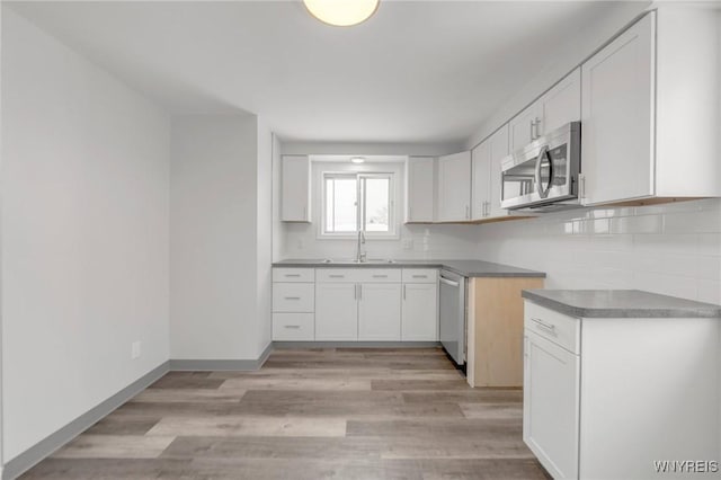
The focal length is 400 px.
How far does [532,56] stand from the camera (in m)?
2.49

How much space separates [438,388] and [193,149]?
9.75ft

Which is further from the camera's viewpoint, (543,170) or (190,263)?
(190,263)

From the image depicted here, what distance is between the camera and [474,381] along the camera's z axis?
3.22 m

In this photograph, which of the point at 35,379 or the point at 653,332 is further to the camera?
the point at 35,379

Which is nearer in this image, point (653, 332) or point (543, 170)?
point (653, 332)

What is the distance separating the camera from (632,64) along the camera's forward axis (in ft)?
5.66

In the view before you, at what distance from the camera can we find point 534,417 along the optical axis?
2.04 m

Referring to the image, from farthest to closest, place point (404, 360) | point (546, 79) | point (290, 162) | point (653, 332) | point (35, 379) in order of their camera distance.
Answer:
point (290, 162) > point (404, 360) > point (546, 79) > point (35, 379) > point (653, 332)

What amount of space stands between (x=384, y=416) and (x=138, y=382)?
193cm

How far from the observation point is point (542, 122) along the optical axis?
2.57 meters

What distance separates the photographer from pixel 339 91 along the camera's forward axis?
3.08 m

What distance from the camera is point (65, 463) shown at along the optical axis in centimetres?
214

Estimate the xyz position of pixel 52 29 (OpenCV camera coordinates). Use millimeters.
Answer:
(-1681, -1146, 2201)

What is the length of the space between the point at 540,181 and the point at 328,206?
3.12 meters

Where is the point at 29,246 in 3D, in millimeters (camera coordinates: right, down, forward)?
(-1732, 32, 2113)

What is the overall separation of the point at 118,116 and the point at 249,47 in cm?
123

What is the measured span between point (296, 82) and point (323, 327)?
2524mm

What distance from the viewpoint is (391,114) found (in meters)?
3.63

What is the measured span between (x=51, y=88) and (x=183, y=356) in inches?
93.4

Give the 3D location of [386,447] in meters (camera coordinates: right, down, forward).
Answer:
(0.15, 1.18, 2.30)

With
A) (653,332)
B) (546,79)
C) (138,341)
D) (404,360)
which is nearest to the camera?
(653,332)

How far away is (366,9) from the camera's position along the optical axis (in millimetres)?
1761
